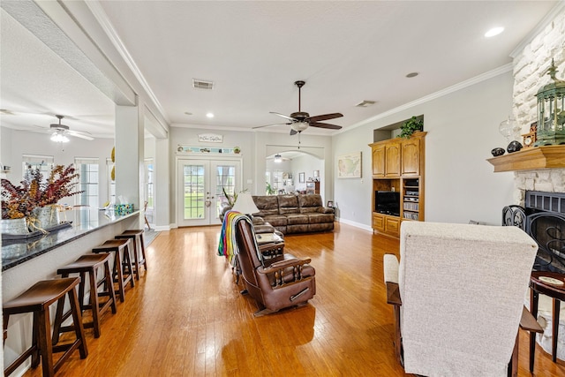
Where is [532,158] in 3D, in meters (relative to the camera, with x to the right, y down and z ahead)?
(2.46, -0.30, 2.42)

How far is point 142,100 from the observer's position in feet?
13.2

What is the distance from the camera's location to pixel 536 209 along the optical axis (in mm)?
2730

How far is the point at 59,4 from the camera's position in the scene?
74.3 inches

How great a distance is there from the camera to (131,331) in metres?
2.21

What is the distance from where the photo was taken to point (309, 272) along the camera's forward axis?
8.80 ft

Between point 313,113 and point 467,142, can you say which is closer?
point 467,142

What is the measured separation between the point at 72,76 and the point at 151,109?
4.04ft

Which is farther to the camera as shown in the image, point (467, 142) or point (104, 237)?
point (467, 142)

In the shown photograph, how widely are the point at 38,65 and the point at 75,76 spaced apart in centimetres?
41

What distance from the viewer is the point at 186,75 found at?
390cm

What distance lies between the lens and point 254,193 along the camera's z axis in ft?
25.6

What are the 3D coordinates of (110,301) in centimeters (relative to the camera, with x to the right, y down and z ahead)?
(-171, 113, 245)

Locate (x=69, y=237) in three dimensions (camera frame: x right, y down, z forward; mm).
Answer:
(-1746, 398, 2010)

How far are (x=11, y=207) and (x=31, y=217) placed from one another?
0.20 meters

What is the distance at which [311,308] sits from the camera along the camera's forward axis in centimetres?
261

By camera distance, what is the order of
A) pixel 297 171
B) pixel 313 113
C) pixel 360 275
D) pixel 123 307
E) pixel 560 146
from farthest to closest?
pixel 297 171, pixel 313 113, pixel 360 275, pixel 123 307, pixel 560 146

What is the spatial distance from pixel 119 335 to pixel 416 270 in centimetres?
246

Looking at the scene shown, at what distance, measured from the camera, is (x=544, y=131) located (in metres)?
2.34

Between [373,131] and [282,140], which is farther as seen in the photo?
[282,140]

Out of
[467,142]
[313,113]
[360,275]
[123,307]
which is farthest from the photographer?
[313,113]

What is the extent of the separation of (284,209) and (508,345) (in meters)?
5.45

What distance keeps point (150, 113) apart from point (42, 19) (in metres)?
3.02
